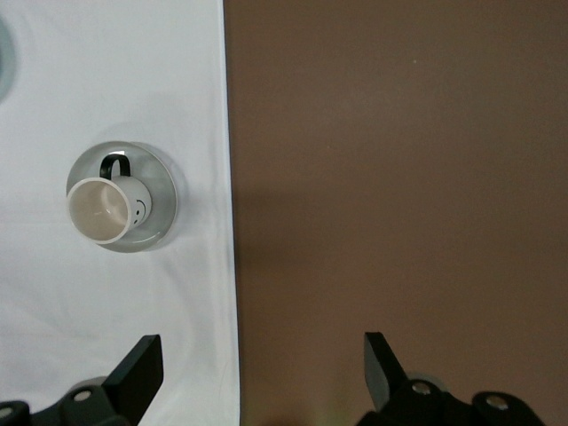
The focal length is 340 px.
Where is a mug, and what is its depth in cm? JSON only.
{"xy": [107, 206], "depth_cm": 55.3}
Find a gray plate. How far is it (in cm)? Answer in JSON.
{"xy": [146, 168], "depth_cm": 55.1}
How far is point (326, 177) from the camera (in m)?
0.54
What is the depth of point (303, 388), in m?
0.63
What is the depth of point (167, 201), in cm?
55.9
